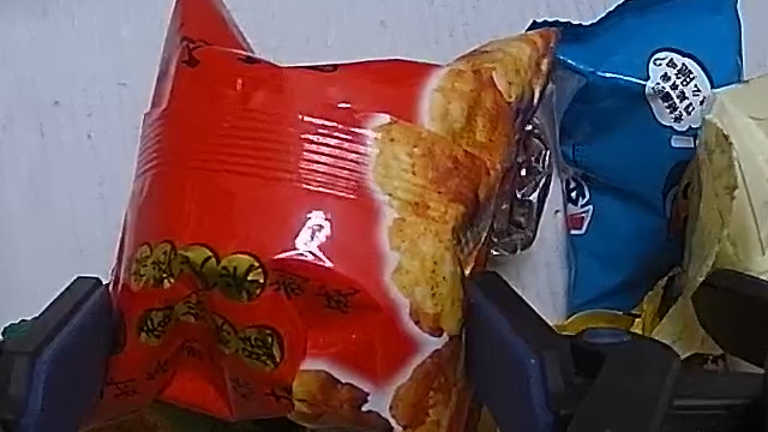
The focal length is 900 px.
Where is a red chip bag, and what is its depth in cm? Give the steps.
Location: (307, 221)
Edges: (127, 217), (462, 279)
Span in the image = sqrt((462 - 127)^2 + (279 - 217)^2) = 341 px
Actual span ≈ 5.4 cm
Depth = focal length * actual span / span in the image = 900 * 5.4 / 341 = 14.3 cm
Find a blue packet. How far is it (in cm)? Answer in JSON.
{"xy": [634, 79], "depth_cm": 19.9}
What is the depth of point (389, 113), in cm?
14.0
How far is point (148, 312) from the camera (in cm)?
13.8
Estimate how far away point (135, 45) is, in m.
0.234
